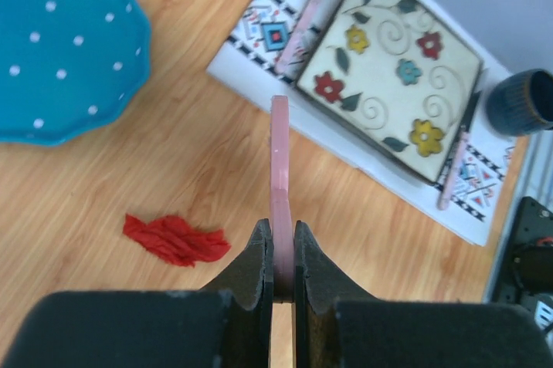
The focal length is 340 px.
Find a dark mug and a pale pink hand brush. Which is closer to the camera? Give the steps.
Dark mug: pixel (530, 100), depth ≈ 41.7 cm
Pale pink hand brush: pixel (279, 170), depth ≈ 18.7 cm
Comparison: 18.7 < 41.7
Closer to the camera: pale pink hand brush
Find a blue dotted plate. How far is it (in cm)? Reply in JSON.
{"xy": [39, 69], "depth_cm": 28.6}
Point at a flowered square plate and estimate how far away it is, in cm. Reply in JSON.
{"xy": [391, 77], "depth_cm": 41.1}
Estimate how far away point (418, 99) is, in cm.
41.9
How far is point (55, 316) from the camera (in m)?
0.032
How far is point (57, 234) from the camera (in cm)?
28.2
